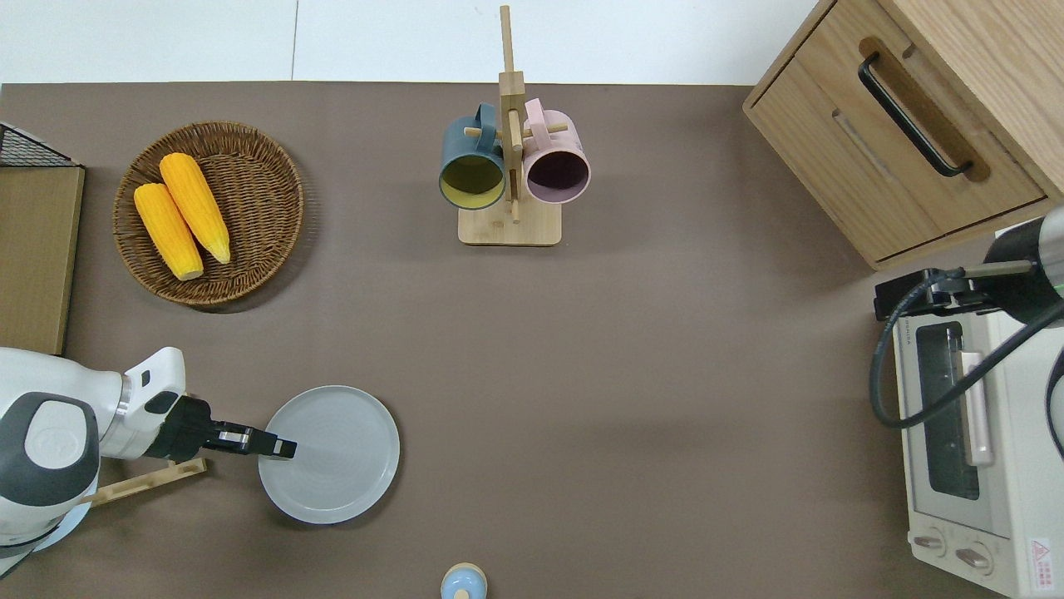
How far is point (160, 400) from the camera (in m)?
0.610
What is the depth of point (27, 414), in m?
0.510
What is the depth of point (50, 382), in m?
0.557
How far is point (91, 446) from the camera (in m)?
0.539
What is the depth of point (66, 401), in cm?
54.4
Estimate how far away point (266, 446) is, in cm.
72.7
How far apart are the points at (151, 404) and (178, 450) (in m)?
0.076
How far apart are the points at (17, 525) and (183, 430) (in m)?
0.169
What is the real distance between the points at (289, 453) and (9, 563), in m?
0.284
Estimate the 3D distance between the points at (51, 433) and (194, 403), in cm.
16.6
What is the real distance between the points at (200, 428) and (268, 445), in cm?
8.7
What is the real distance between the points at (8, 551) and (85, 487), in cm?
8.8
